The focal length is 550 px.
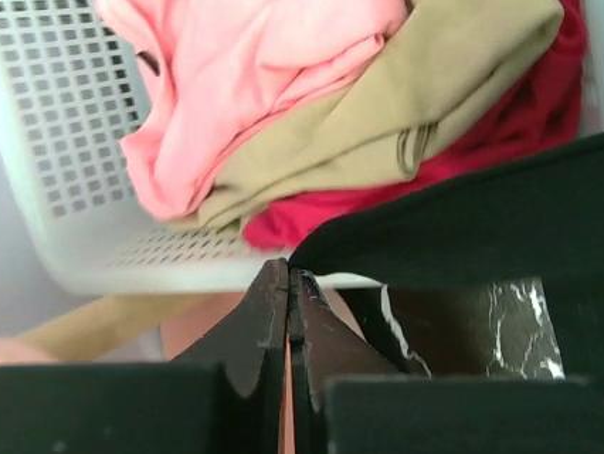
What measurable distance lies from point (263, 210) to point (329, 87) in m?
0.067

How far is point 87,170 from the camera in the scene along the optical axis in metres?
0.378

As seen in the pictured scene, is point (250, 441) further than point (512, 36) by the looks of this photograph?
No

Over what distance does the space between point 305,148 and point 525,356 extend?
0.178 meters

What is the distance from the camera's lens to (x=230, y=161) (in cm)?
27.1

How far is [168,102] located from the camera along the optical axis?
0.322 m

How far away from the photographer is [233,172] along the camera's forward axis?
0.883 feet

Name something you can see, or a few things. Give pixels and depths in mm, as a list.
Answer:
- basket (27, 74): 354 mm

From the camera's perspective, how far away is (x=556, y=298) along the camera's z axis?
292 mm

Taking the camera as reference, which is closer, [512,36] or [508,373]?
[512,36]

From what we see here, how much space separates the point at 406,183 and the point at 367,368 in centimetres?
15.0

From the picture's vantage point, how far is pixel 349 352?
8.7cm

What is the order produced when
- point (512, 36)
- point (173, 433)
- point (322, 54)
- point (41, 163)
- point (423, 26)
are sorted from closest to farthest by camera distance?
point (173, 433), point (512, 36), point (423, 26), point (322, 54), point (41, 163)

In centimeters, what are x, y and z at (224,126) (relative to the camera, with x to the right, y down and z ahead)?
(-3.8, -4.9, 26.9)

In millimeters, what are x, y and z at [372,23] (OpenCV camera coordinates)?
(28, -80, 215)

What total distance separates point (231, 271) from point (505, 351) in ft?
0.538

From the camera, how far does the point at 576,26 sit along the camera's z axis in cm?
17.0

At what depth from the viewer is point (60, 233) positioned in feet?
1.188
